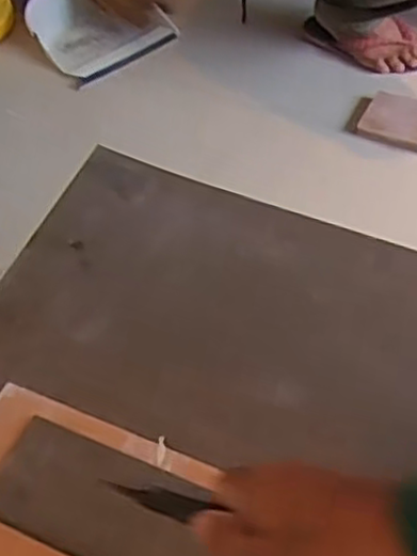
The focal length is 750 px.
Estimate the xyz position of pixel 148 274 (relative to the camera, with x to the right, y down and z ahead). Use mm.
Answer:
(-52, -3, 674)

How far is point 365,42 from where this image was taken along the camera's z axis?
1.30m

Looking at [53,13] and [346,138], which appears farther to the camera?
[53,13]

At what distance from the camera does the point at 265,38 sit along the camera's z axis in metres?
1.41

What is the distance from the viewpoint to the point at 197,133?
1321mm

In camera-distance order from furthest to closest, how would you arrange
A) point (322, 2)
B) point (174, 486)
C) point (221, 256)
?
1. point (322, 2)
2. point (221, 256)
3. point (174, 486)

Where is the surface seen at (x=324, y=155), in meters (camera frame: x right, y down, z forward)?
(0.196, -0.206, 1.237)

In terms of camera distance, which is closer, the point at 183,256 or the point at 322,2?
the point at 183,256

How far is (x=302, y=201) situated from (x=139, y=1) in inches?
20.33

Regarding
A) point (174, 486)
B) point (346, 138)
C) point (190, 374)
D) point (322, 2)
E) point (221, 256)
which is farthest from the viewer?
point (322, 2)

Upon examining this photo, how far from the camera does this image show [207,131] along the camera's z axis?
4.322ft

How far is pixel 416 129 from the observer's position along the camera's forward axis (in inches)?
47.22

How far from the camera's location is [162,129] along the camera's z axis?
133.7 cm

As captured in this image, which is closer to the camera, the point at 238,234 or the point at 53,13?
the point at 238,234

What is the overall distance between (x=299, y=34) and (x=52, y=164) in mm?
523

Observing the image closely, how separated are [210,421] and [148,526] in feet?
0.33

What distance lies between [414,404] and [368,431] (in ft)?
0.14

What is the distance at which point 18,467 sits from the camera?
0.56 m

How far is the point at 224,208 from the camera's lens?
2.272 ft

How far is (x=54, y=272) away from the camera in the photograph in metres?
0.67

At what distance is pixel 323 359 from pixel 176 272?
0.16 meters

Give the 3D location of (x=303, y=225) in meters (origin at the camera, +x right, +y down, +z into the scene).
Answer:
(0.086, -0.047, 0.667)

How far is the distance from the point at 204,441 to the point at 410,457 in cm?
15.6
